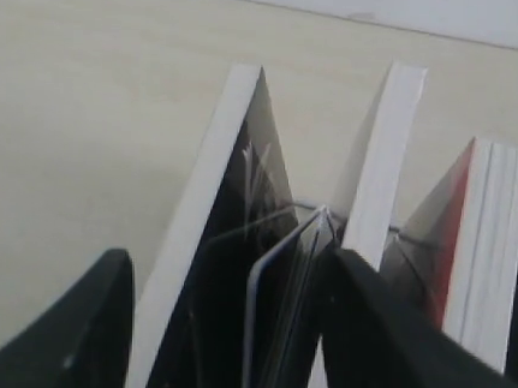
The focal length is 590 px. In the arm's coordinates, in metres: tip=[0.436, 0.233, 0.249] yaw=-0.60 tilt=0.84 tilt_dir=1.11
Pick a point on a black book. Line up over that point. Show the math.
Black book: pixel (213, 327)
Spot straight below the gripper: (290, 386)
Offset right in the image ≈ -0.019 m
Offset up in the image ≈ 0.008 m
Image right, in the arm's axes = (cos(yaw), sin(yaw)) = (cos(-0.60), sin(-0.60)) = (0.825, -0.565)
Image up, in the arm's axes = (-sin(yaw), cos(yaw)) = (0.565, 0.825)
Move = offset right × image right + offset up × image up = -0.019 × (0.825, -0.565) + 0.008 × (0.565, 0.825) = (-0.011, 0.017) m
Target = tip + move = (0.436, 0.233) + (-0.011, 0.017) = (0.425, 0.250) m
Distance to move = √((-0.011)² + 0.017²) = 0.02025 m
Lined up already (within 0.02 m)? 0.02025 ≥ 0.02, so no
